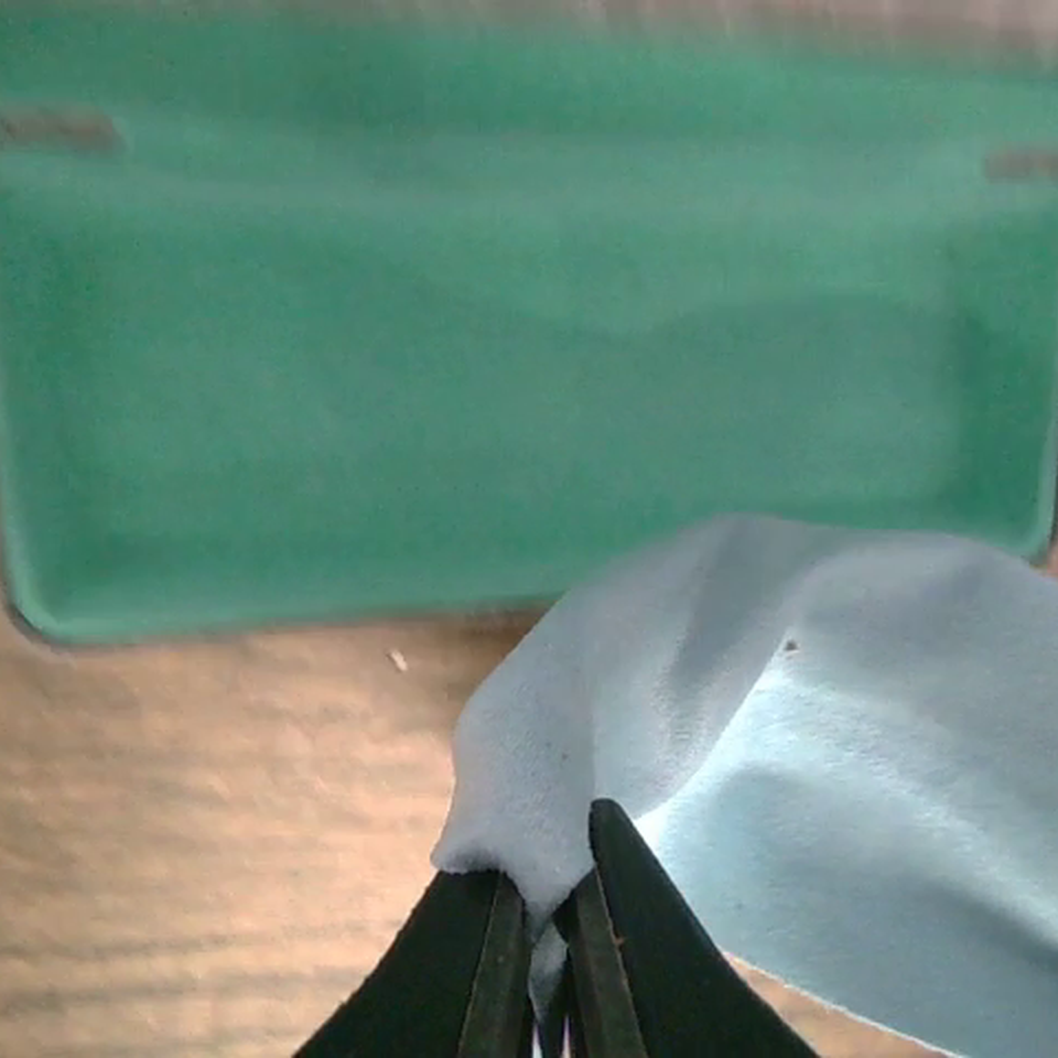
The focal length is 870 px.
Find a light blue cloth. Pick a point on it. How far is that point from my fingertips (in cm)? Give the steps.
Where the fingertips would meet: at (550, 851), depth ≈ 9.5 cm
Light blue cloth: at (895, 754), depth ≈ 11.3 cm
Forward = object depth − fingertip depth = 11.3 − 9.5 = 1.8 cm
Right of the fingertips ≈ 4.5 cm
Down from the fingertips ≈ -0.6 cm
Total distance = √(forward² + right² + down²) = √(1.8² + 4.5² + (-0.6)²) = 4.9 cm
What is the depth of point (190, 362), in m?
0.13
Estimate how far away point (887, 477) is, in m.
0.15
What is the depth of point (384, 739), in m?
0.14
